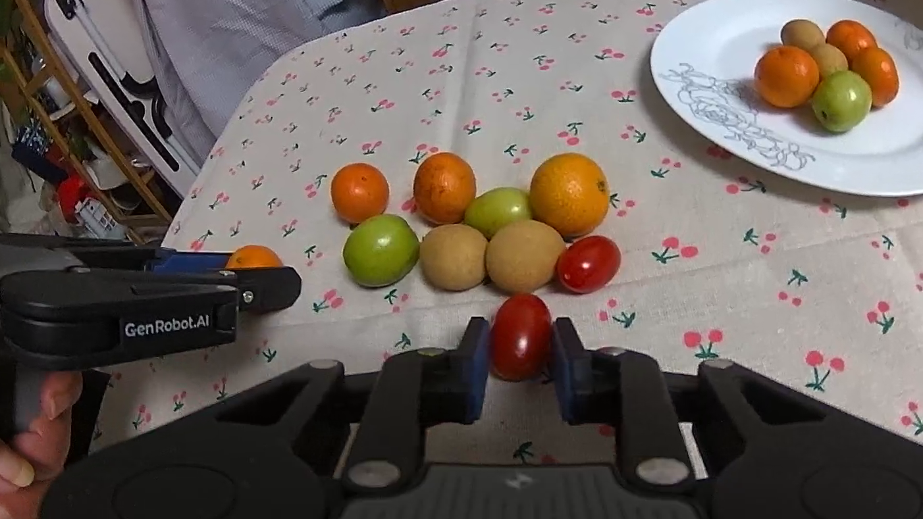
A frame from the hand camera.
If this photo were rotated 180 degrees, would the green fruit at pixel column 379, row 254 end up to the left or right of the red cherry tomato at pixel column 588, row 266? Right
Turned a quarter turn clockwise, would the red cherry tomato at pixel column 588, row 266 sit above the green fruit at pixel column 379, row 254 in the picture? No
